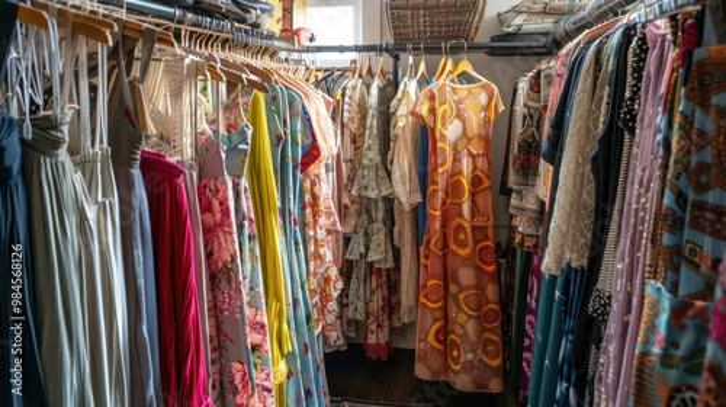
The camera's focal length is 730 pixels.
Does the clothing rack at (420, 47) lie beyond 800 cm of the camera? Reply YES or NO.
NO.
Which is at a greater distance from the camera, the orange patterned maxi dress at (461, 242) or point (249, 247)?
orange patterned maxi dress at (461, 242)
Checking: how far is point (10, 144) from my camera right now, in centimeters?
161.9
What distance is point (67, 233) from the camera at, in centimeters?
170.6
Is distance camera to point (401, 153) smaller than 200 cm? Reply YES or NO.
NO.
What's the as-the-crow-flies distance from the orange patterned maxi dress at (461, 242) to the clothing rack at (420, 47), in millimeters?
921
